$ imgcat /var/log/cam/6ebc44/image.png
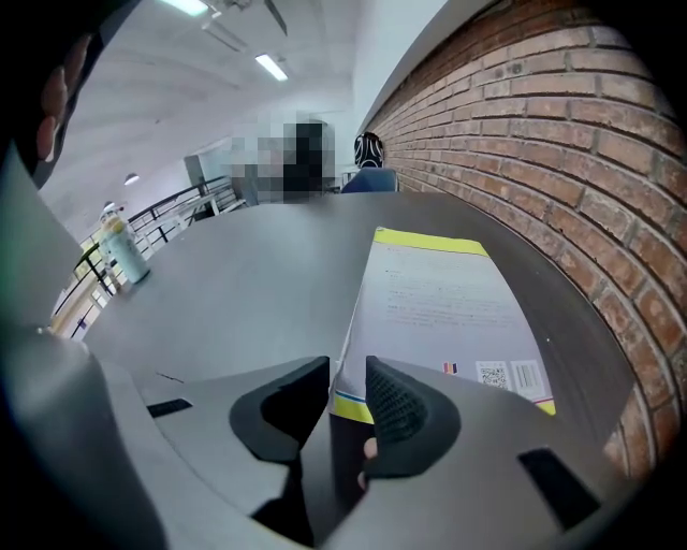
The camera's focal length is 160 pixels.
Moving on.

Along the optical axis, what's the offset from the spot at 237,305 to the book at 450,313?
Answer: -2.7 centimeters.
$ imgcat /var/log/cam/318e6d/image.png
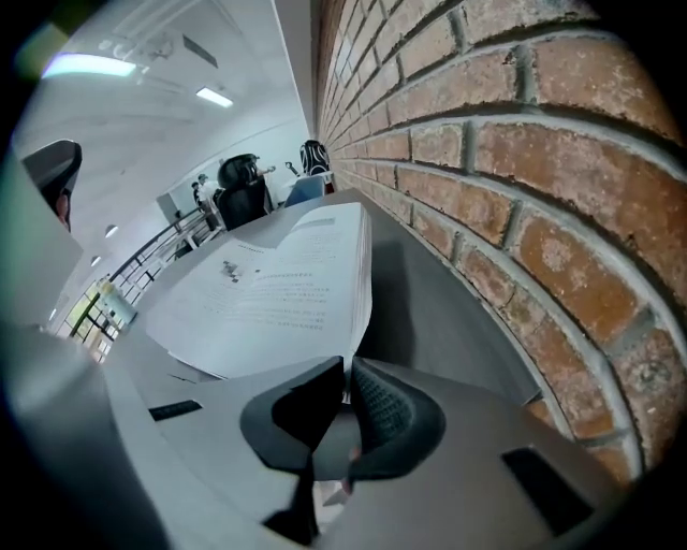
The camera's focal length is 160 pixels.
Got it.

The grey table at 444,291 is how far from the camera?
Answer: 17.5 centimeters.
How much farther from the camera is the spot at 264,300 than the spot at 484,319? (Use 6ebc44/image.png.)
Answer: 4.3 centimeters.
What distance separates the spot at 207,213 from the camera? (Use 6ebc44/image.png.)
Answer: 217.1 centimeters.
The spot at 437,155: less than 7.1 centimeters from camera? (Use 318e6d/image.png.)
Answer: No.
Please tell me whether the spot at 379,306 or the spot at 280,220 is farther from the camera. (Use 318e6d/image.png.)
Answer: The spot at 280,220.
